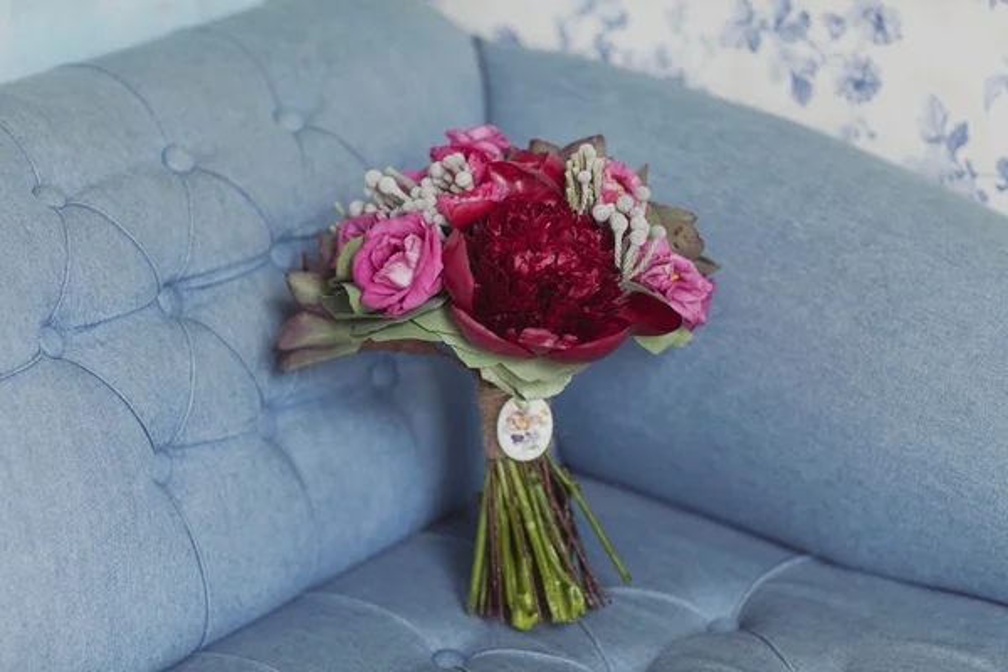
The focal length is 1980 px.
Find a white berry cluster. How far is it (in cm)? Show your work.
Position in the image: (414, 194)
Edges: (350, 205), (471, 175)
Size in the image = √((471 - 350)² + (205 - 175)²) = 125 px
Actual size ≈ 8.6 cm
Distance = focal length × actual size / size in the image = 1980 × 8.6 / 125 = 136.2 cm
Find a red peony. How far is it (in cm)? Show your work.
Position in the image: (543, 279)
Edges: (456, 229), (669, 331)
Size in the image = √((669 - 456)² + (331 - 229)²) = 236 px
Actual size ≈ 15.4 cm
Distance = focal length × actual size / size in the image = 1980 × 15.4 / 236 = 129.2 cm
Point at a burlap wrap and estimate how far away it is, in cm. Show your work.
Position in the image: (491, 417)
Edges: (484, 380), (493, 459)
Size in the image = √((493 - 484)² + (459 - 380)²) = 80 px
Actual size ≈ 5.7 cm
Distance = focal length × actual size / size in the image = 1980 × 5.7 / 80 = 141.1 cm
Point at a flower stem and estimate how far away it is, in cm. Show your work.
Position in the image: (523, 561)
Edges: (503, 461), (530, 627)
Size in the image = √((530 - 503)² + (627 - 461)²) = 168 px
Actual size ≈ 12.1 cm
Distance = focal length × actual size / size in the image = 1980 × 12.1 / 168 = 142.6 cm
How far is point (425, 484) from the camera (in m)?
1.564
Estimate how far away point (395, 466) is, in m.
1.535
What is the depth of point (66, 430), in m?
1.308
